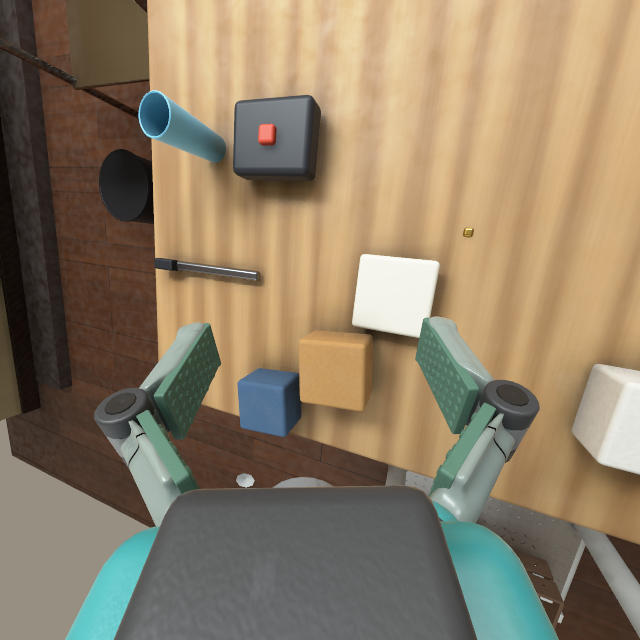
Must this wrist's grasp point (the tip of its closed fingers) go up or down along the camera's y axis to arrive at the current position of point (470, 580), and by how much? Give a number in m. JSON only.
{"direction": "down", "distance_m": 0.029}

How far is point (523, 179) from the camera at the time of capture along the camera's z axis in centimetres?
27.6

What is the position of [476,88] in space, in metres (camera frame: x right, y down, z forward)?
(0.152, -0.225, 0.276)

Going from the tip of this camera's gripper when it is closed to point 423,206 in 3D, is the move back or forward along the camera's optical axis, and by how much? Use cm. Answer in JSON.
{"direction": "forward", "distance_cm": 17.3}

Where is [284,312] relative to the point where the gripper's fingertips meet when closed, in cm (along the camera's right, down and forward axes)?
(-4.7, -2.0, 25.4)

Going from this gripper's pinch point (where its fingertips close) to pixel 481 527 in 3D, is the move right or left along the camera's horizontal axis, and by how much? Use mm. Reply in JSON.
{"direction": "right", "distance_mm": 30}

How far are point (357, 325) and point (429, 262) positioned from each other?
104 mm

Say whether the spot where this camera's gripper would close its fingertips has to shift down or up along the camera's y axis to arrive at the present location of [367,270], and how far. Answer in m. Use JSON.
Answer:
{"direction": "up", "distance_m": 0.065}

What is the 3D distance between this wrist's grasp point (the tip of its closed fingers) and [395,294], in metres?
0.199

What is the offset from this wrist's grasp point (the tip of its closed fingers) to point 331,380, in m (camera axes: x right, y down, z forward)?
(0.015, 0.059, 0.188)

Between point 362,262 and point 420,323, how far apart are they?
9.3 centimetres

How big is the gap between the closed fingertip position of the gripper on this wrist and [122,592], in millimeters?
103

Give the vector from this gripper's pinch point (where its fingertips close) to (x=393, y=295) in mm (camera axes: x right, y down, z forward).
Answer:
(82, -37, 177)

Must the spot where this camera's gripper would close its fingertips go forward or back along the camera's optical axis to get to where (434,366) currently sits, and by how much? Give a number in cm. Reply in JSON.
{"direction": "back", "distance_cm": 2.0}

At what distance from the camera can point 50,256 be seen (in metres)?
1.704

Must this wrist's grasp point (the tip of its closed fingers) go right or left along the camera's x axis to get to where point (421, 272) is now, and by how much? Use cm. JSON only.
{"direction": "right", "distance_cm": 10.8}

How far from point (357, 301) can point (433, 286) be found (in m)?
0.083

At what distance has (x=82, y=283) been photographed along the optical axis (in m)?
1.714

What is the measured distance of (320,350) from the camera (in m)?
0.322

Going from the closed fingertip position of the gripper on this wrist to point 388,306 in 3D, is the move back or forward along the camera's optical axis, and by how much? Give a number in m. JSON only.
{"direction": "forward", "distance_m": 0.181}
